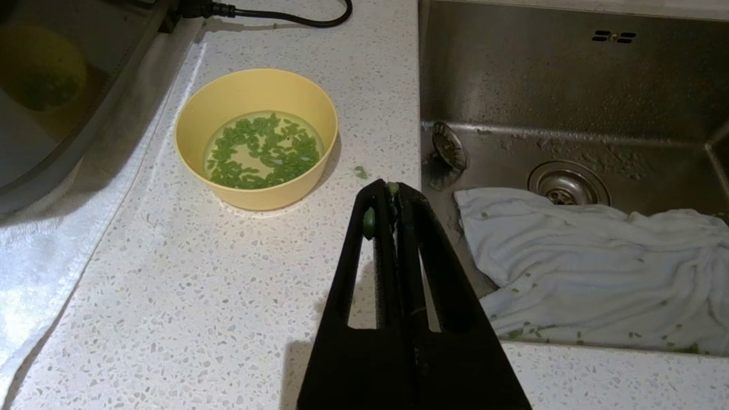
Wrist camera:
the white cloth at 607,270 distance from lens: 0.474 meters
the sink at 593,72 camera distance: 0.519 meters
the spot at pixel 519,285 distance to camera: 0.473 meters
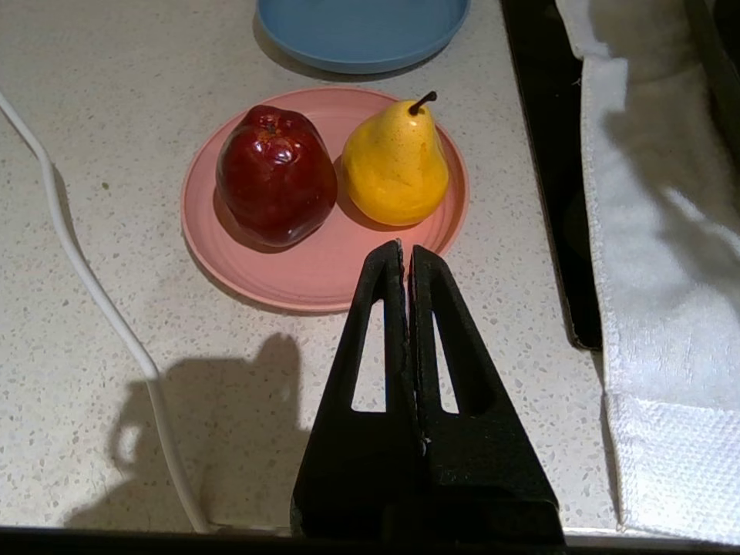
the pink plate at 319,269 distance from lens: 0.334 meters
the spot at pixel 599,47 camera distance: 0.425 meters
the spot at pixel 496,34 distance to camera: 0.457 meters
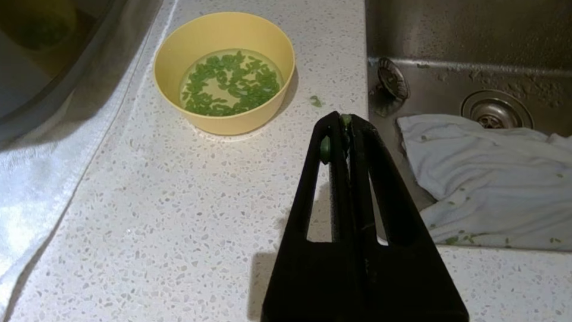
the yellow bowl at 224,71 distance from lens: 0.359 meters
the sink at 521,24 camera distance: 0.494 meters
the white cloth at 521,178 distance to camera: 0.457 meters
